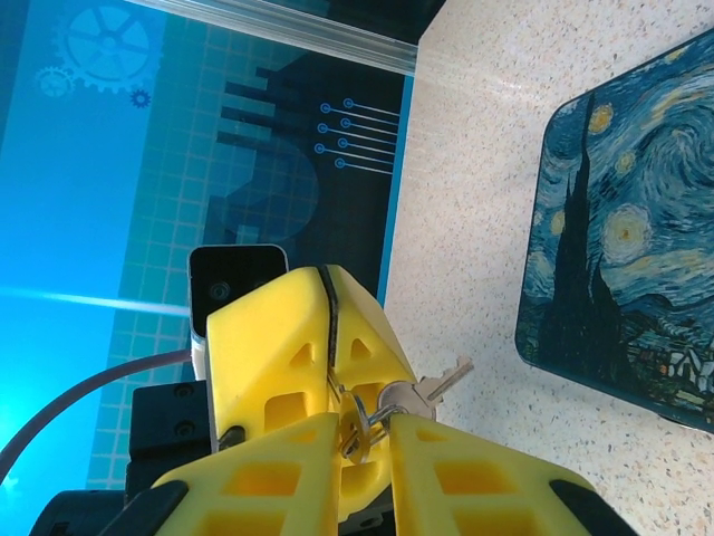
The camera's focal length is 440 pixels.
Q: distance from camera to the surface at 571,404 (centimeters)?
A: 27.8
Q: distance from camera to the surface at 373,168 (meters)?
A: 0.783
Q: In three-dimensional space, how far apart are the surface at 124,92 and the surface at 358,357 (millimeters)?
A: 749
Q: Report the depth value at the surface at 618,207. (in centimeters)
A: 17.0
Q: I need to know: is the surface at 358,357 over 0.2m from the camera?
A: No.
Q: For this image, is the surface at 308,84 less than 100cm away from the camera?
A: Yes.
